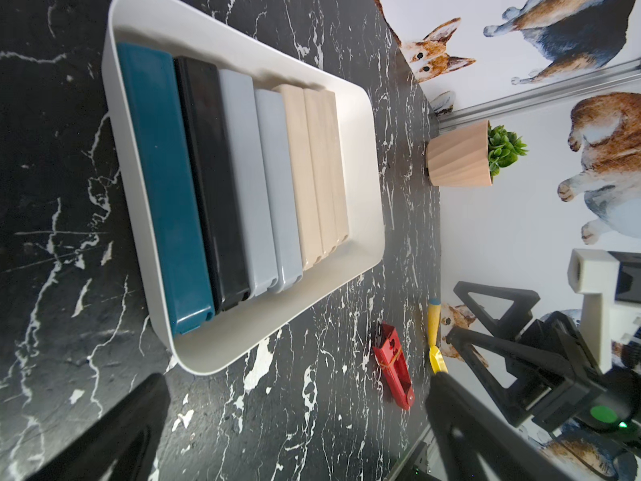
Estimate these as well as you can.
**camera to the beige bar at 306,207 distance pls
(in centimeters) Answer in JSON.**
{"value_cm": 22.0}

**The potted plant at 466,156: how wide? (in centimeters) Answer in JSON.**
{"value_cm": 12.1}

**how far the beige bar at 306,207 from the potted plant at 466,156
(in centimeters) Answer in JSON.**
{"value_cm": 49.0}

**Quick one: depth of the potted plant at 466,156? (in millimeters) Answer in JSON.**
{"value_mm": 551}

